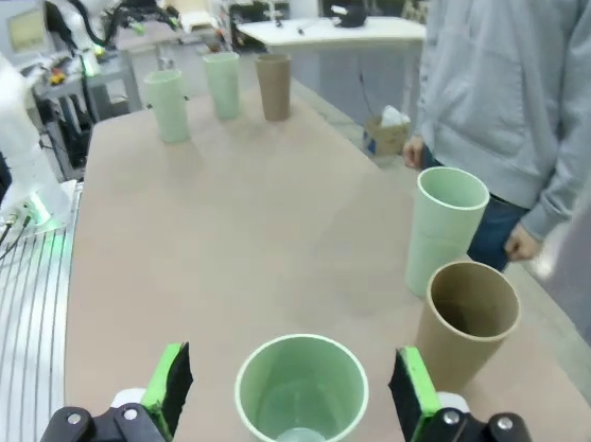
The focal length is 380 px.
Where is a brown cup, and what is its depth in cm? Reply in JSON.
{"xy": [272, 65], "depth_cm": 83.7}
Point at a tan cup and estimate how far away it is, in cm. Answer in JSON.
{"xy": [472, 308], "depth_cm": 32.7}
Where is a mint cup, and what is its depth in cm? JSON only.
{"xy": [447, 228], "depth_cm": 39.1}
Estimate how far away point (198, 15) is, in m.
2.12
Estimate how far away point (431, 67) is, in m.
0.72
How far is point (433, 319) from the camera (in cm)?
27.5
